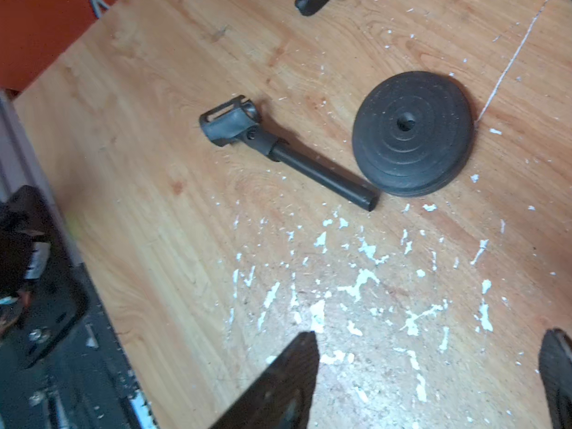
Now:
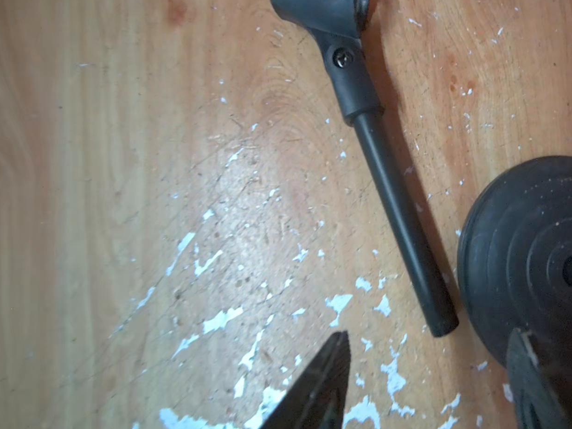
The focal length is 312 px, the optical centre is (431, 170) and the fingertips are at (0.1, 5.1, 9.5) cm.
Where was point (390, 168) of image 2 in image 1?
[307, 162]
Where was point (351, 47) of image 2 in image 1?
[253, 127]
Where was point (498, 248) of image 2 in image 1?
[367, 145]
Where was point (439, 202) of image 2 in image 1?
[340, 157]
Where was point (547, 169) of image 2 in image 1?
[369, 97]
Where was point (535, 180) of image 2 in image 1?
[365, 106]
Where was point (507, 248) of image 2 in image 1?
[371, 143]
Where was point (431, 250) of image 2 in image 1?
[349, 179]
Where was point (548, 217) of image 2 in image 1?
[379, 113]
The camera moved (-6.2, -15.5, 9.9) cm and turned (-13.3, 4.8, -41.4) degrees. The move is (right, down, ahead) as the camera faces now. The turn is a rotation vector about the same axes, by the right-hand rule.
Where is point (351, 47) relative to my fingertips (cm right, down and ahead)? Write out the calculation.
Match in image 1: (253, 127)
Lens distortion: small
Corrected for the turn = (253, 127) rotated by (13.3, -4.8, 41.4) degrees = (310, -87)
Parallax in y = -87 - 47 = -134 px
Pixels from centre = -87 - 170 = -257 px
Depth = (focal length × move down - pixels from centre × move ahead) / parallax = (312 × (-15.5) - (-257) × 9.9) / (-134) = (-4836 - (-2544.3)) / (-134) = -2291.7 / (-134) = 17.1 cm
Right of the camera ≈ -4.4 cm
Down from the camera ≈ -6.3 cm
Offset = (right, down, depth) - fingertips = (-4.4, -6.3, 17.1) - (0.1, 5.1, 9.5) = (-4.5, -11.4, 7.6) cm
Between the fingers? no
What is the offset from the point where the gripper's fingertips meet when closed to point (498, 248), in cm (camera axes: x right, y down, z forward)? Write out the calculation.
Match in image 1: (367, 145)
Lens distortion: small
Corrected for the turn = (367, 145) rotated by (13.3, -4.8, 41.4) degrees = (399, 25)
Parallax in y = 25 - 248 = -223 px
Pixels from centre = 25 - 170 = -145 px
Depth = (focal length × move down - pixels from centre × move ahead) / parallax = (312 × (-15.5) - (-145) × 9.9) / (-223) = (-4836 - (-1435.5)) / (-223) = -3400.5 / (-223) = 15.2 cm
Right of the camera ≈ 3.3 cm
Down from the camera ≈ 3.5 cm
Offset = (right, down, depth) - fingertips = (3.3, 3.5, 15.2) - (0.1, 5.1, 9.5) = (3.2, -1.6, 5.7) cm
Between the fingers? no
